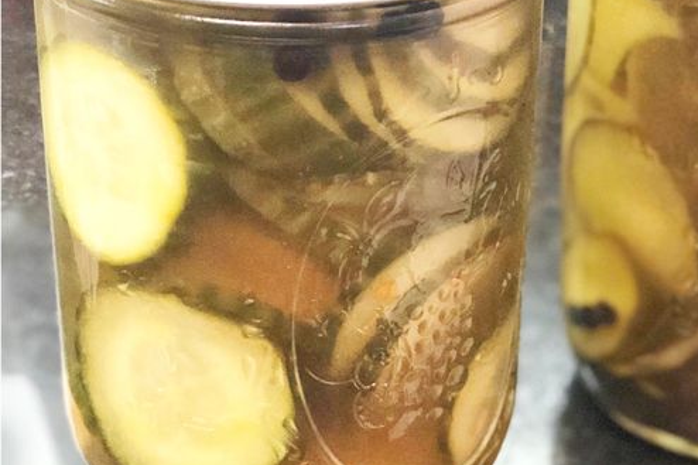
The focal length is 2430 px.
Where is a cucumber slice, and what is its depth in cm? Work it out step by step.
Location: (110, 151)
Edge pixels: (74, 41), (144, 259)
Span in the image = √((144 − 74)² + (259 − 41)²) = 229 px
Physical span ≈ 3.5 cm
Depth = focal length × physical span / span in the image = 2430 × 3.5 / 229 = 37.1 cm
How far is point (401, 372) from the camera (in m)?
0.388
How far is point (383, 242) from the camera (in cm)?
37.5
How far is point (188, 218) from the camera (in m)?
0.367
